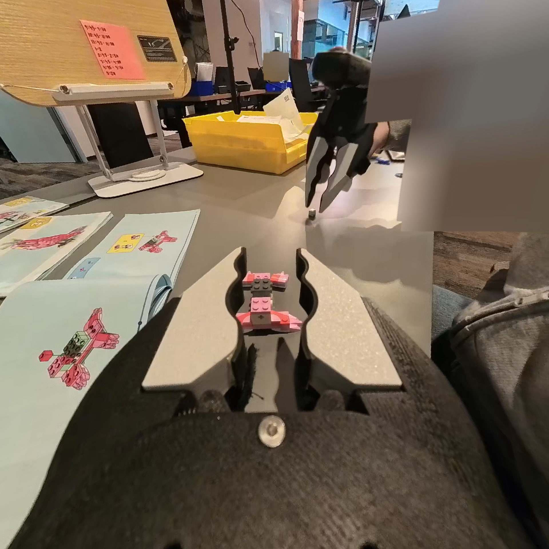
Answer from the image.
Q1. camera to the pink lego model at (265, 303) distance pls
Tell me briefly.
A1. Estimated at 7.6 in.

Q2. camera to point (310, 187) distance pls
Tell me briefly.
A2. Estimated at 14.1 in.

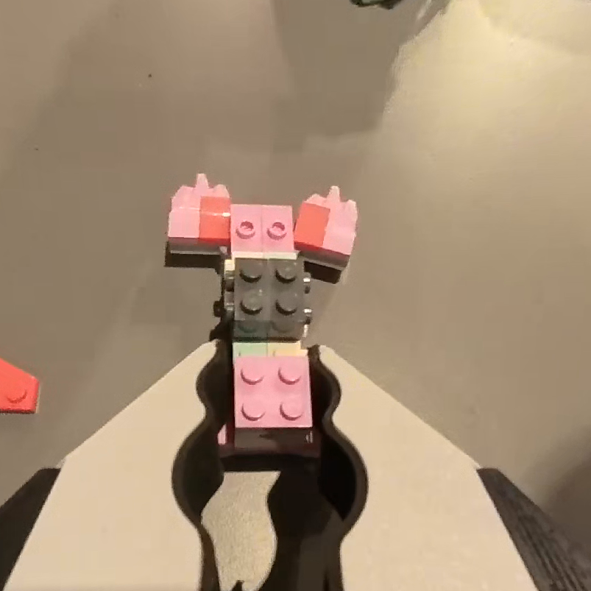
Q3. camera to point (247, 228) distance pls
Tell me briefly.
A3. Estimated at 6.2 in.

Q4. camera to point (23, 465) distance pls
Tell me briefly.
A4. Estimated at 5.4 in.

